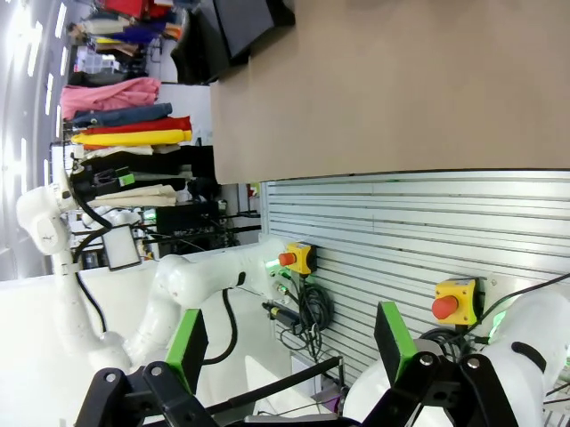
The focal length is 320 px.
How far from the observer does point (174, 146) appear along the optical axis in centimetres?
211.5

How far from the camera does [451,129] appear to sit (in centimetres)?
41.4

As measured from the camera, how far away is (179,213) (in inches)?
127.34

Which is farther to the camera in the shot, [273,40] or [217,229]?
[217,229]

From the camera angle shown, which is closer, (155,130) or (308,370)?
(308,370)

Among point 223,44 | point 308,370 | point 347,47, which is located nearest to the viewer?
point 347,47

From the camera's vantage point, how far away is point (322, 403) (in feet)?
2.852

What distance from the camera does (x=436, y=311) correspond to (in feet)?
1.641

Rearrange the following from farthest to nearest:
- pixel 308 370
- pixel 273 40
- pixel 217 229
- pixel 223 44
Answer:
pixel 217 229
pixel 223 44
pixel 273 40
pixel 308 370

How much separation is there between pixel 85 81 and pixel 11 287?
183.3 cm

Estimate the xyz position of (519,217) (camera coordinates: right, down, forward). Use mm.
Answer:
(397, -3, 450)

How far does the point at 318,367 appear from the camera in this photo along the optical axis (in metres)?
0.673

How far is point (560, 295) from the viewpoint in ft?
1.234

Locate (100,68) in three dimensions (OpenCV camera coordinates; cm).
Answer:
(-279.7, -228.8, 398.9)

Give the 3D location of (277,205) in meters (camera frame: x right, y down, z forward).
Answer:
(-0.025, -0.046, 1.078)

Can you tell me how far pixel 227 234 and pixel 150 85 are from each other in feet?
5.836

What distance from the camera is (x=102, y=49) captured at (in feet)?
11.981

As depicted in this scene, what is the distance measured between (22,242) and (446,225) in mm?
4753

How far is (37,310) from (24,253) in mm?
3625

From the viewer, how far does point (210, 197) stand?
3.726m

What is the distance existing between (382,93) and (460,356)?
517mm

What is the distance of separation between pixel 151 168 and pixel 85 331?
141.3 cm

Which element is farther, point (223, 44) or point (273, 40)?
point (223, 44)
